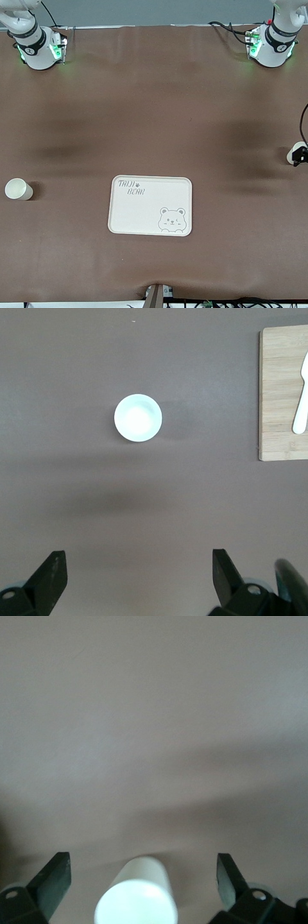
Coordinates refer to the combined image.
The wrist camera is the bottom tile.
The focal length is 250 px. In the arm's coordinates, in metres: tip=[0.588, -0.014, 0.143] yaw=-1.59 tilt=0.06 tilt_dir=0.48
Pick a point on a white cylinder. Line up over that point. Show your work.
White cylinder: at (136, 895)
Spot straight below the gripper: (154, 818)
Gap right in the image ≈ -0.014 m
Gap up in the image ≈ -0.054 m
Image right, in the arm's axes = (cos(yaw), sin(yaw)) = (cos(-1.59), sin(-1.59)) = (-0.019, -1.000)
Image up, in the arm's axes = (-sin(yaw), cos(yaw)) = (1.000, -0.019)
Move = gap right × image right + gap up × image up = -0.014 × (-0.019, -1.000) + (-0.054) × (1.000, -0.019) = (-0.054, 0.015) m
Target = tip + move = (0.588, -0.014) + (-0.054, 0.015) = (0.534, 0.001) m
Length of the move = √((-0.054)² + 0.015²) = 0.056 m
Lined up before moving (within 0.02 m)? 0.056 ≥ 0.02, so no
